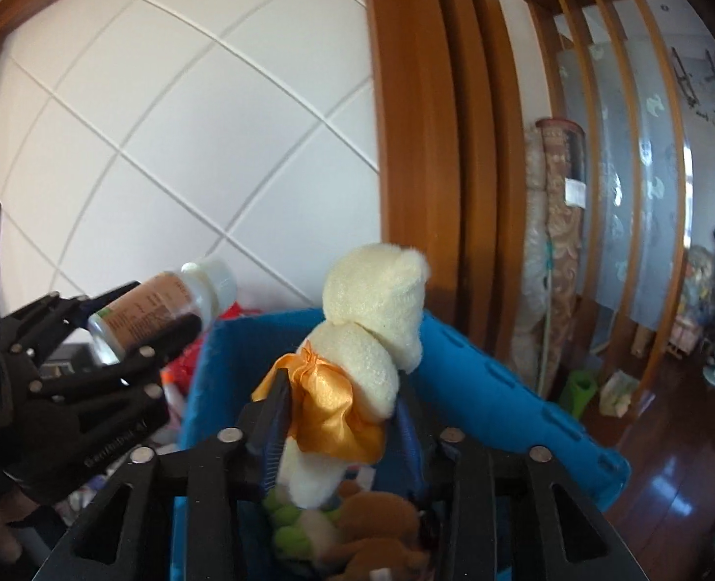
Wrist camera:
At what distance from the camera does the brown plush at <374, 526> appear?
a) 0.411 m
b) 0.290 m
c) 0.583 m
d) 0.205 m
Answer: b
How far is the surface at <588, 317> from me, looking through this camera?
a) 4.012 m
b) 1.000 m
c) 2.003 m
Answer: b
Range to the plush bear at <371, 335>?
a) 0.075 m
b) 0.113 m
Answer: b
